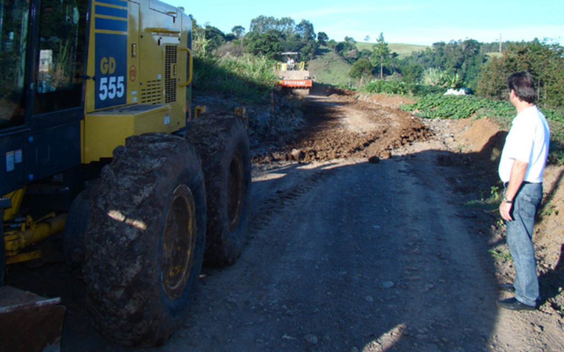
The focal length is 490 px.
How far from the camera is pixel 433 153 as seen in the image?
12336mm

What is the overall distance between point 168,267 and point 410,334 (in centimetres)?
198

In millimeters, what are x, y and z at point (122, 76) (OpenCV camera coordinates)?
(-1404, -878, 4355)

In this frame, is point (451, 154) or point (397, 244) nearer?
point (397, 244)

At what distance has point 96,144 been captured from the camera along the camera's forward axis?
149 inches

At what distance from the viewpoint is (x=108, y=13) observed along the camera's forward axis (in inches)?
158

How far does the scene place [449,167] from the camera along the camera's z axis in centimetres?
1067

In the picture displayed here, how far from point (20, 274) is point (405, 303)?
329 cm

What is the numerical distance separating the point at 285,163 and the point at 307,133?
196 inches

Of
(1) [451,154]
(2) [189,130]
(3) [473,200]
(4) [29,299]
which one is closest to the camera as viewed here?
(4) [29,299]

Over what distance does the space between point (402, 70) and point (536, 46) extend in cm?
3220

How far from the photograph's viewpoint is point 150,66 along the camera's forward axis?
5020 mm

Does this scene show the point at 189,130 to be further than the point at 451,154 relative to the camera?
No

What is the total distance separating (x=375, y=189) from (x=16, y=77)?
6384 millimetres

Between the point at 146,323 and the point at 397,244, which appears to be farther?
the point at 397,244

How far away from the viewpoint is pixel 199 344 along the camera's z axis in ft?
11.9

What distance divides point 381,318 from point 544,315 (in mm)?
1495

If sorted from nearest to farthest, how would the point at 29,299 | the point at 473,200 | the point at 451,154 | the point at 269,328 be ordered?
1. the point at 29,299
2. the point at 269,328
3. the point at 473,200
4. the point at 451,154

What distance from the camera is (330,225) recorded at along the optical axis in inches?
256

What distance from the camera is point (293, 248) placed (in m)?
5.63

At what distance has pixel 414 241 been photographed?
6074 mm

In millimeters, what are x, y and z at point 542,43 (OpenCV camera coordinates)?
(18048, -9167, 34312)

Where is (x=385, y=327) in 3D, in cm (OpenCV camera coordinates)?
(85, 124, 405)
